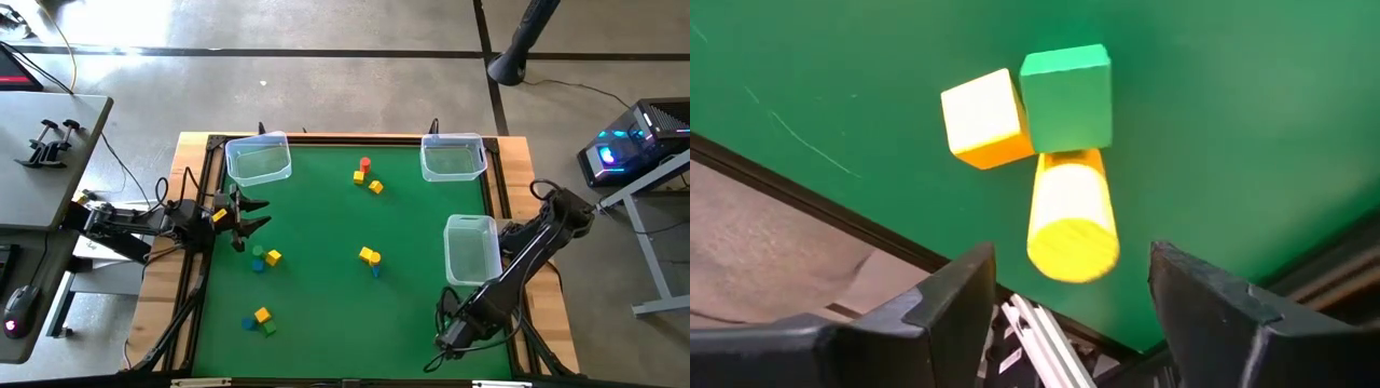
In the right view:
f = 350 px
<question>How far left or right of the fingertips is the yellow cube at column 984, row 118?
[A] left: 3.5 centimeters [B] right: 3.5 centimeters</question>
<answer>A</answer>
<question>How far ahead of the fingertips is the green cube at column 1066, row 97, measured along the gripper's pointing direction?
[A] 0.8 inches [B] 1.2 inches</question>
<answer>B</answer>
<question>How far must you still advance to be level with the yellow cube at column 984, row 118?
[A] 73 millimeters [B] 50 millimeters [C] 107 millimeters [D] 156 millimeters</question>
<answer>B</answer>
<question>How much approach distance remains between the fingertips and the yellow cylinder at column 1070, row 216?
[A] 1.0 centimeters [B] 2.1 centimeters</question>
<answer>A</answer>
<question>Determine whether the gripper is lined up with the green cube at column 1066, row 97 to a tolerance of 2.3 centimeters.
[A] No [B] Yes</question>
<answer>A</answer>
